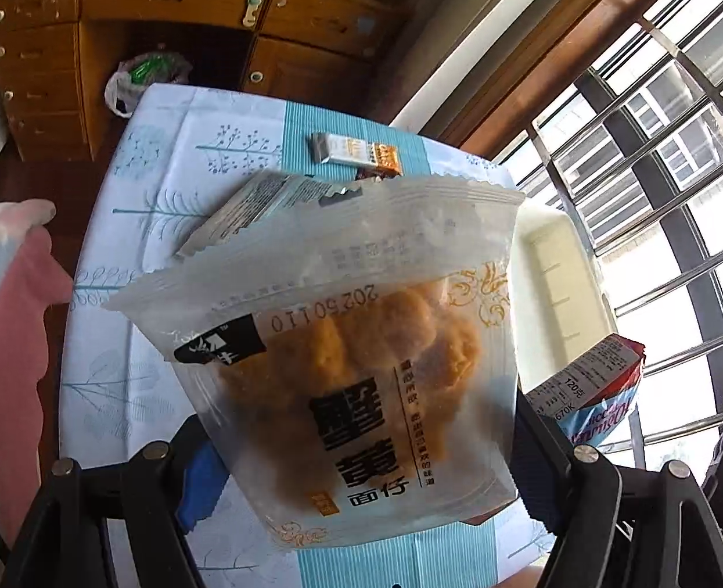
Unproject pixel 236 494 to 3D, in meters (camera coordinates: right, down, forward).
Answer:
(-0.106, 0.170, 0.255)

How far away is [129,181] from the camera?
317mm

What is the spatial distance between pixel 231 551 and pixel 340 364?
0.271 meters

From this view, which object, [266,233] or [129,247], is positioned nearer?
[266,233]

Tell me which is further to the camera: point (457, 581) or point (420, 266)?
point (457, 581)

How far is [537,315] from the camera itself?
50.7 centimetres

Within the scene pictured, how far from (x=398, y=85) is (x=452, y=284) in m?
0.823

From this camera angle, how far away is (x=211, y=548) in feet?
0.737

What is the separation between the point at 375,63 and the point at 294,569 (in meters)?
1.038

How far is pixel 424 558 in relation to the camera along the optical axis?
11.54 inches

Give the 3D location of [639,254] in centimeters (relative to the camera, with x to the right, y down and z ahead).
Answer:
(49.1, -6.7, 49.1)

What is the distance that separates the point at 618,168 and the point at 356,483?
0.685 metres

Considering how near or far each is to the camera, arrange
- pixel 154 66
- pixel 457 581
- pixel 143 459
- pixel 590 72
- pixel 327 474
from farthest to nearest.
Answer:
pixel 154 66 > pixel 590 72 > pixel 457 581 > pixel 327 474 > pixel 143 459

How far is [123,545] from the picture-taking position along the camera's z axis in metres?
0.191

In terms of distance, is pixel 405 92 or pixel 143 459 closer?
pixel 143 459

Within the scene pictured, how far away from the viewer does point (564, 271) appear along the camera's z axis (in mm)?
516

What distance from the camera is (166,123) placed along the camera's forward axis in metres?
0.363

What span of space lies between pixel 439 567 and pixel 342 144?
1.707 ft

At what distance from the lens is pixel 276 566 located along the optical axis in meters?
0.239

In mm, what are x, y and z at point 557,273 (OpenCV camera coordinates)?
(322, -33, 527)

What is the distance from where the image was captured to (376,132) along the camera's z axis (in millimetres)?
513

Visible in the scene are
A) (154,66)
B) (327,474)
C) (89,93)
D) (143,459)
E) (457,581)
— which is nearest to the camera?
(143,459)

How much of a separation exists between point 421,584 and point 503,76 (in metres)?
0.884
